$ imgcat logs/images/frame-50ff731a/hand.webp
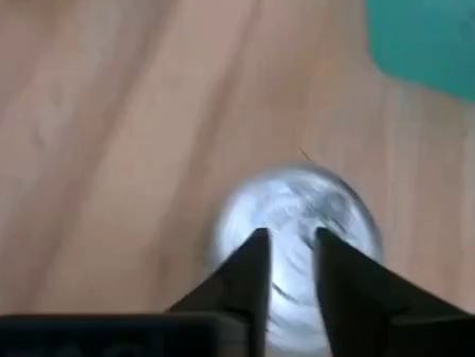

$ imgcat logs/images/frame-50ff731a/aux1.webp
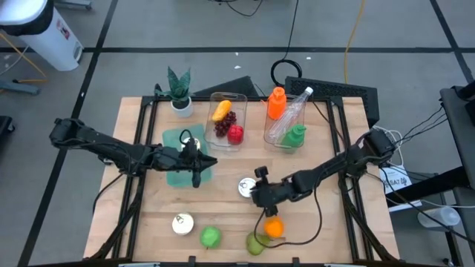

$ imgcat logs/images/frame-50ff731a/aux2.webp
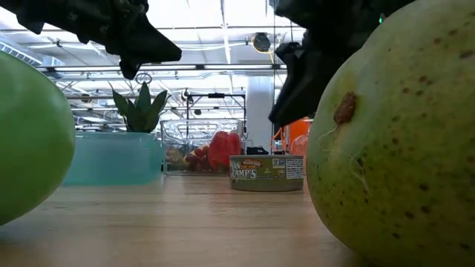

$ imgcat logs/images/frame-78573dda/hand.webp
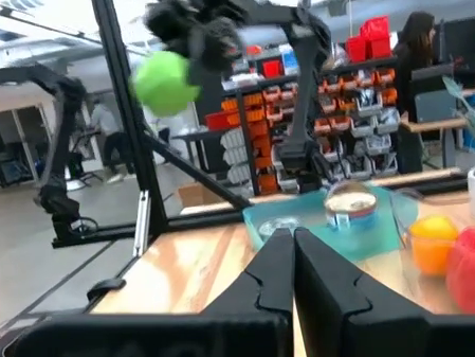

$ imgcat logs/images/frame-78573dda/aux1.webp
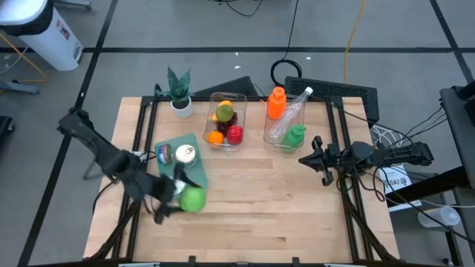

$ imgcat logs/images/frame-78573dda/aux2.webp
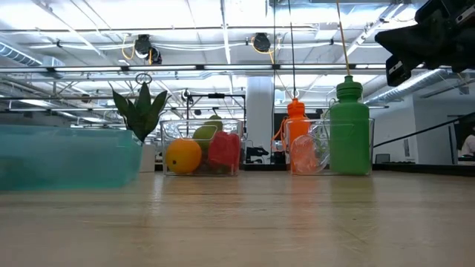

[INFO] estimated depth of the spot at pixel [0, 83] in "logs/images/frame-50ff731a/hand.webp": 16 cm
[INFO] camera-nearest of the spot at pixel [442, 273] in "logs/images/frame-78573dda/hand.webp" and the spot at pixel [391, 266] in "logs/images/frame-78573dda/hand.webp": the spot at pixel [442, 273] in "logs/images/frame-78573dda/hand.webp"
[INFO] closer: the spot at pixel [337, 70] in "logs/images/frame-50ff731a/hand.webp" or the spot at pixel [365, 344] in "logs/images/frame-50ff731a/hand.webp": the spot at pixel [365, 344] in "logs/images/frame-50ff731a/hand.webp"
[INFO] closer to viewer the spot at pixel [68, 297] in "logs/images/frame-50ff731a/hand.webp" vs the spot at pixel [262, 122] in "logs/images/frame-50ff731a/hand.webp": the spot at pixel [68, 297] in "logs/images/frame-50ff731a/hand.webp"
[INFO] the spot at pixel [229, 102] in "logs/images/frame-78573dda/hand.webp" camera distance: 278 cm
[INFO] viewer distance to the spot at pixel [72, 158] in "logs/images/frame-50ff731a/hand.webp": 16 cm
